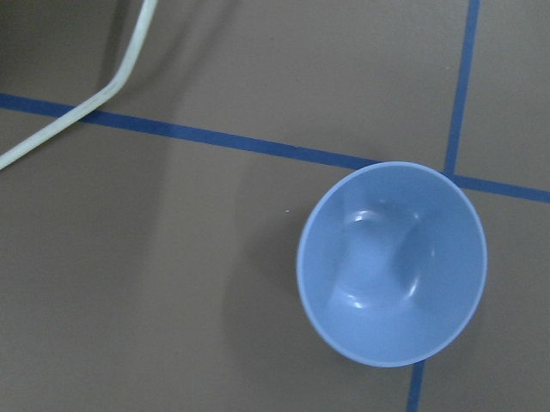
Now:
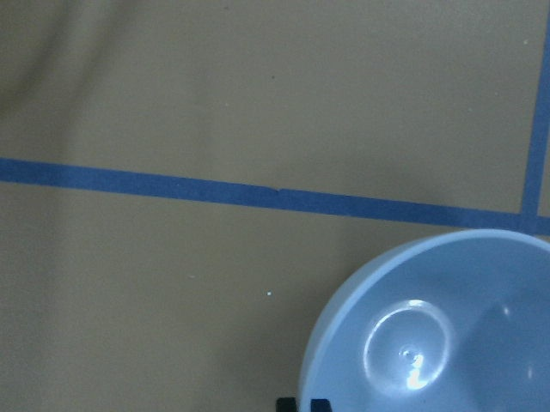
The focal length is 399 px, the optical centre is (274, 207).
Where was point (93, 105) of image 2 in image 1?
[191, 89]
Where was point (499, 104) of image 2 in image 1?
[431, 104]
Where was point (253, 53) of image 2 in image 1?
[285, 65]
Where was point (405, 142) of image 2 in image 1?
[373, 124]
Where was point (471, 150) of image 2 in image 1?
[413, 131]
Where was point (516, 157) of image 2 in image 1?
[441, 137]
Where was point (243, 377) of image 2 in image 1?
[270, 262]
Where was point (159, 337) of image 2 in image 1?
[221, 232]
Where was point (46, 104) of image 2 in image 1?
[164, 87]
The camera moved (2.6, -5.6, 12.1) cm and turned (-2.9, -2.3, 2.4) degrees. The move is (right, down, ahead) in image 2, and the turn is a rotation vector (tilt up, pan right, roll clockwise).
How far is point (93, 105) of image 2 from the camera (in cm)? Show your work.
Same point in image 1: (191, 89)
Lens distortion: small
With the camera's turn undone = (191, 89) rotated by (2.9, 2.3, -2.4) degrees = (201, 71)
Shift in x = 201 − 93 = 108 px
Pixels from centre = 201 − 274 = -73 px
Depth = (focal length × move right − pixels from centre × move ahead) / shift = (399 × 2.6 − (-73) × 12.1) / 108 = (1037.4 − (-883.3)) / 108 = 1920.7 / 108 = 17.8 cm
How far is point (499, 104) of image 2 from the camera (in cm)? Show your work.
Same point in image 1: (431, 104)
Lens distortion: small
With the camera's turn undone = (431, 104) rotated by (2.9, 2.3, -2.4) degrees = (447, 73)
Shift in x = 447 − 499 = -52 px
Pixels from centre = 447 − 274 = 173 px
Depth = (focal length × move right − pixels from centre × move ahead) / shift = (399 × 2.6 − 173 × 12.1) / (-52) = (1037.4 − 2093.3) / (-52) = -1055.9 / (-52) = 20.3 cm
